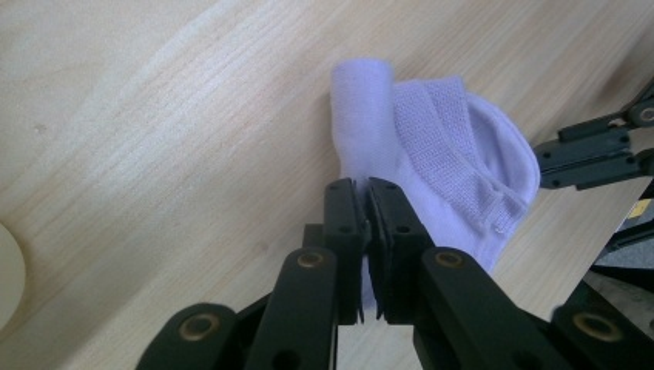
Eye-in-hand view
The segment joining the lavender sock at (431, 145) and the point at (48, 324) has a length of 145 mm.
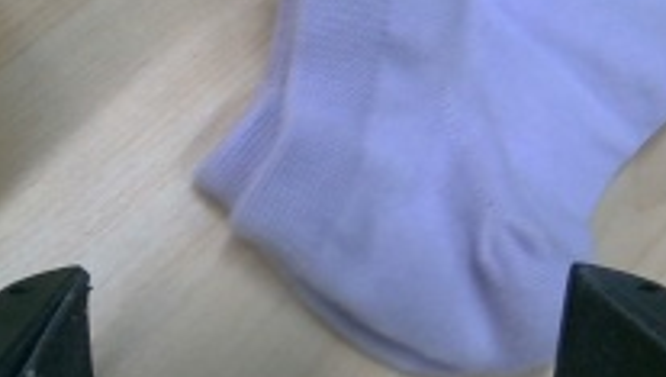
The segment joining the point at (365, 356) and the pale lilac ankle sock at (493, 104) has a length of 64 mm.
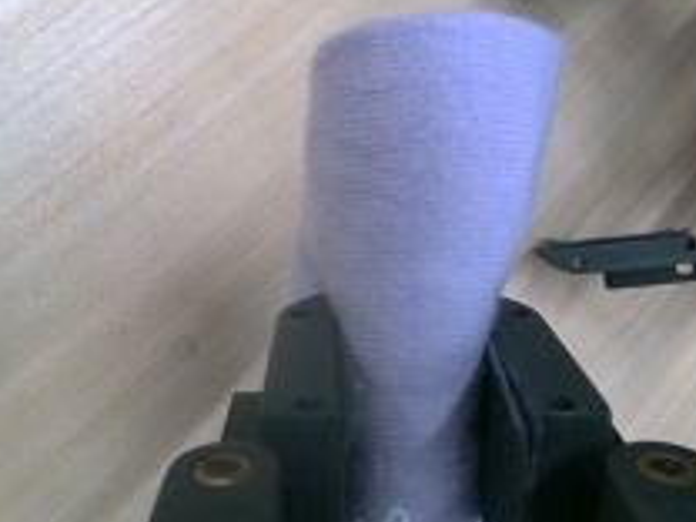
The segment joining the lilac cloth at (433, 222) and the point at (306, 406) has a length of 25 mm.
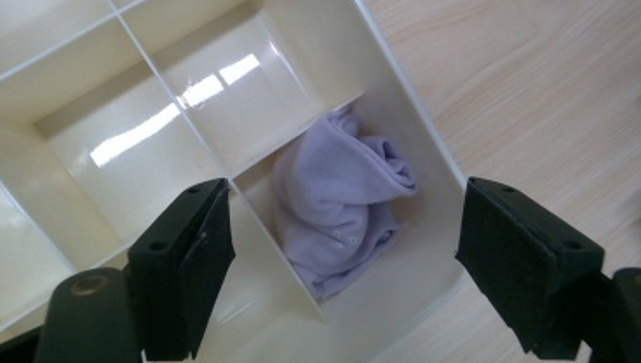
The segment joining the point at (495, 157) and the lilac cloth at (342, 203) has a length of 114 mm.
